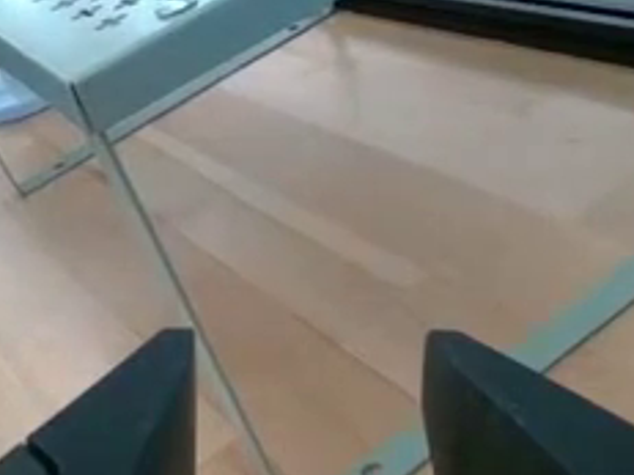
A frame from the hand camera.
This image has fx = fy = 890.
Which of these two is further from the camera: the point at (x=237, y=39), the point at (x=489, y=215)?
The point at (x=489, y=215) is deeper.
which one closer to camera, the point at (x=267, y=75) or the point at (x=577, y=218)?
The closer one is the point at (x=577, y=218).
Depth order question: does the point at (x=168, y=113) come after the point at (x=492, y=199) going away from the camera? Write 1 for yes and 0 for no.
1
I want to know how far the point at (x=317, y=155) is from the camera. (Unit: centimetres)
It's roughly 43.3 cm from the lens.
